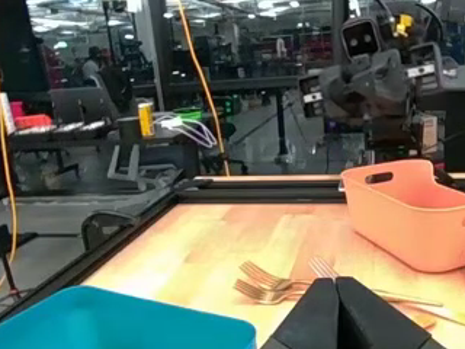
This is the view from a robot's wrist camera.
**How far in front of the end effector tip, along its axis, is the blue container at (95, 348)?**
approx. 24.0 cm

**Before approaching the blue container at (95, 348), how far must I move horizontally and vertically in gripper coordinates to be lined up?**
left by 17.6 cm; down by 18.9 cm

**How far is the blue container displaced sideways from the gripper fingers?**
left by 17.6 cm

